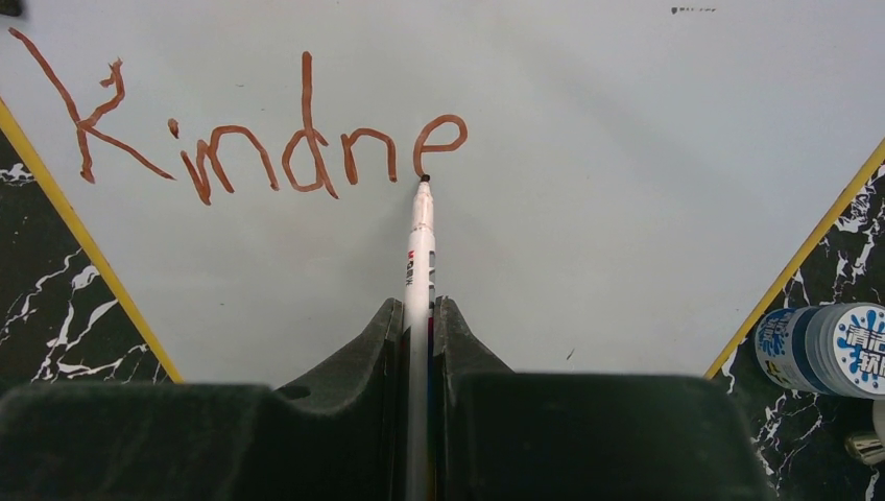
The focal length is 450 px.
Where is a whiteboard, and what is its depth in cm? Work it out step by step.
Location: (674, 130)
Edges: (63, 192), (839, 192)
Apparent span = 839 - 63 = 776 px
Real span: about 33.6 cm
Depth = focal length * real span / apparent span = 450 * 33.6 / 776 = 19.5 cm
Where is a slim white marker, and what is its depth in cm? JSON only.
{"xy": [422, 240], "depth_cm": 16.1}
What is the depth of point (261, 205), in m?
0.194
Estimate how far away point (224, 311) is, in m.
0.238
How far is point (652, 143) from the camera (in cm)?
18.1
